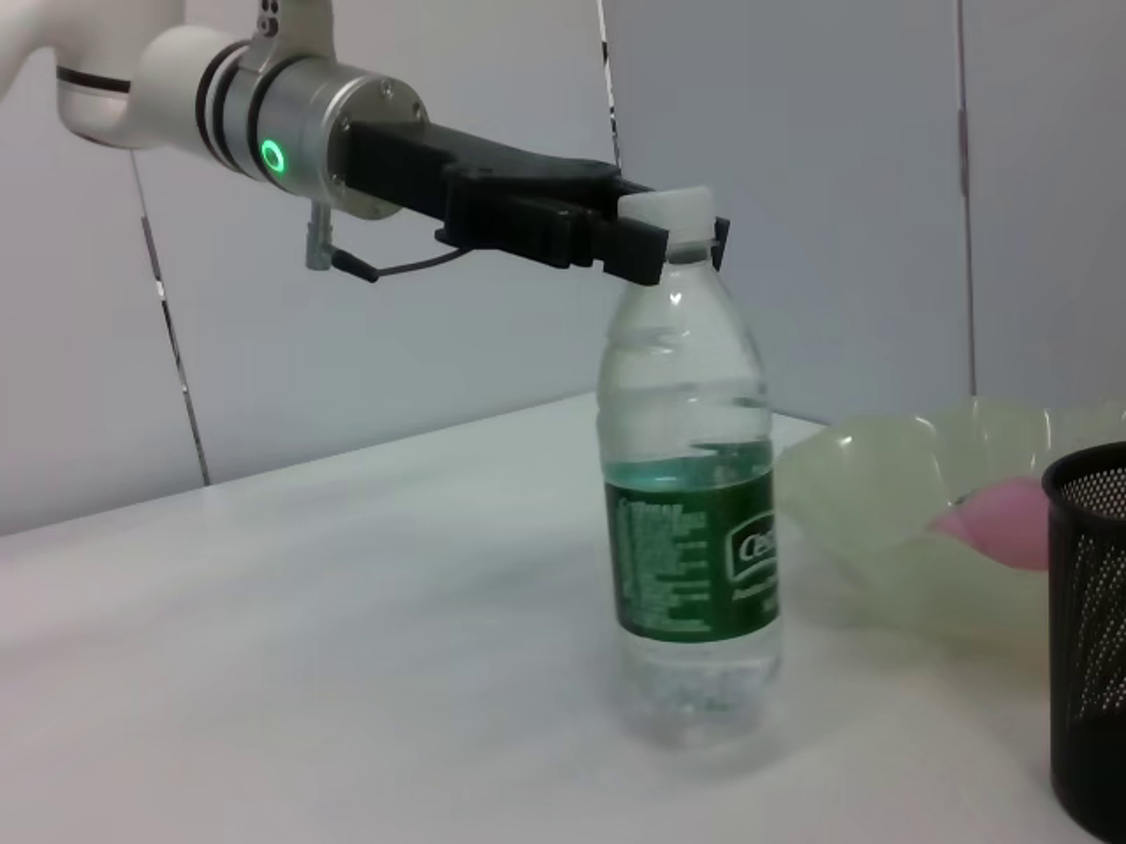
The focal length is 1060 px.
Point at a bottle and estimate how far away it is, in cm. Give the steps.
Location: (681, 385)
Opposite edges: (662, 193), (717, 741)
Span in the image = sqrt((717 - 662)^2 + (741 - 193)^2) = 551 px
Physical span ≈ 20.2 cm
Distance = focal length * physical span / span in the image = 1060 * 20.2 / 551 = 38.9 cm
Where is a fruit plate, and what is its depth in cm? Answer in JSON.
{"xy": [866, 487], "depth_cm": 55.2}
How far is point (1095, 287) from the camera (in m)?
0.56
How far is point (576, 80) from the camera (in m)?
0.91
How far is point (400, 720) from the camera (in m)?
0.44
